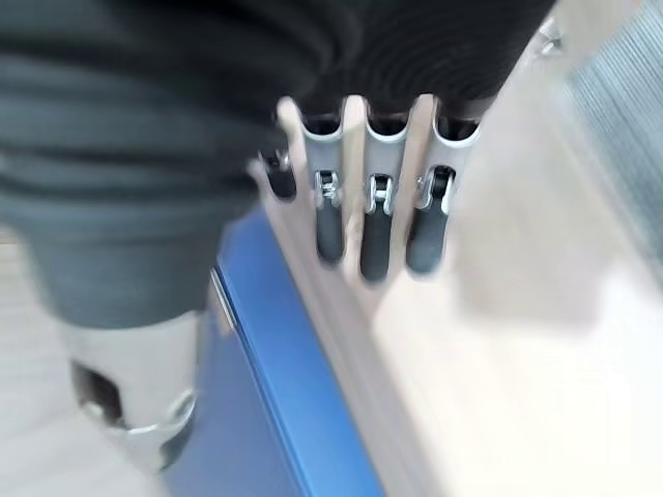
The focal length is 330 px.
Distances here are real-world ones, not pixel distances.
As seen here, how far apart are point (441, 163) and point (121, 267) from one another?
10.2cm

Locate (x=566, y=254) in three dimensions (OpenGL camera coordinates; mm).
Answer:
(101, 5, -131)

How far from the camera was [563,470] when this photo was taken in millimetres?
145

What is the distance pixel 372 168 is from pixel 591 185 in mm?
84

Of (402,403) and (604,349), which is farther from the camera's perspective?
(402,403)

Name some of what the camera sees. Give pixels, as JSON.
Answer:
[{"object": "smooth blue folder", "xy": [275, 405]}]

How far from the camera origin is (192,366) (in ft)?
0.25

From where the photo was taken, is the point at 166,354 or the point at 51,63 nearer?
the point at 51,63

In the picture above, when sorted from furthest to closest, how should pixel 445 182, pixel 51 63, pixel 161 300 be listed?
pixel 445 182 > pixel 161 300 > pixel 51 63

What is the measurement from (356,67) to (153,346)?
0.07m

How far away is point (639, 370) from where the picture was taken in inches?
4.80

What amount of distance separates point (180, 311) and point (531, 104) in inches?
6.01

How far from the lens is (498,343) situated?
0.507 feet

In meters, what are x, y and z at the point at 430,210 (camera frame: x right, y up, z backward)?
(0.046, 0.022, -0.130)

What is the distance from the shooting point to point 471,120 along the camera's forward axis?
0.10m

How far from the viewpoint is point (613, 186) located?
0.396 feet

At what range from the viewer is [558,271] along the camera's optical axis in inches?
5.25

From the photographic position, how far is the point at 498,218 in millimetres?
144
